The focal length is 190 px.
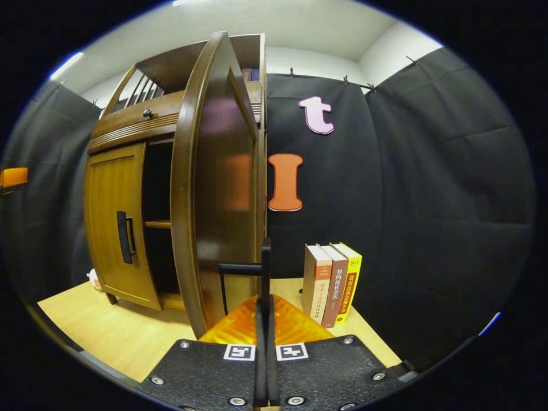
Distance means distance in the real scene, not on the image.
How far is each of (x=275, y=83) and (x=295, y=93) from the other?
0.485 ft

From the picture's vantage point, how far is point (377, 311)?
2.361 feet

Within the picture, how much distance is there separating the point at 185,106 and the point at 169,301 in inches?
21.23

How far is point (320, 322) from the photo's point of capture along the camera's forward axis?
0.423m

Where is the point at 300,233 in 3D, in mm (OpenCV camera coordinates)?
(127, 151, 842)

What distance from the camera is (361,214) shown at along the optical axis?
85.4 cm

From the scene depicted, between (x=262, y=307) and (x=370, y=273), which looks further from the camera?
(x=370, y=273)

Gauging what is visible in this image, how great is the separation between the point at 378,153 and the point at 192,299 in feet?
3.562

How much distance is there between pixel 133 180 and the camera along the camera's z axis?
1.116 ft

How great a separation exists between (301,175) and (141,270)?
764 millimetres

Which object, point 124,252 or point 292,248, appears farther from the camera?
point 292,248

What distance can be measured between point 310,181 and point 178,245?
2.602 ft

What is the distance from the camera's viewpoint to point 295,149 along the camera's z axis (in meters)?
0.841

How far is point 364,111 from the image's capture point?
0.895 metres

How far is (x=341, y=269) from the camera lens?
0.391 metres

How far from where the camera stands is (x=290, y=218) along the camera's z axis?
83.6 centimetres

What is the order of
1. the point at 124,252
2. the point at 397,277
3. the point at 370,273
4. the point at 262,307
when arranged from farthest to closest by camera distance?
the point at 370,273
the point at 397,277
the point at 124,252
the point at 262,307

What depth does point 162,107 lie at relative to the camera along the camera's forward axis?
1.067 feet

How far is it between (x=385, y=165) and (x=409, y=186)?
21.7cm

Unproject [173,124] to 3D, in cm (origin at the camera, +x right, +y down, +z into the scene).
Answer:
(-22.2, -20.9, 32.4)

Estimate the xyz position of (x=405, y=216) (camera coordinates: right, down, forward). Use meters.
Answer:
(0.643, 0.056, 0.720)

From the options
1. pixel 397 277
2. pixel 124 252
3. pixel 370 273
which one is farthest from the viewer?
pixel 370 273

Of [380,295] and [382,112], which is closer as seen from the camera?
[380,295]
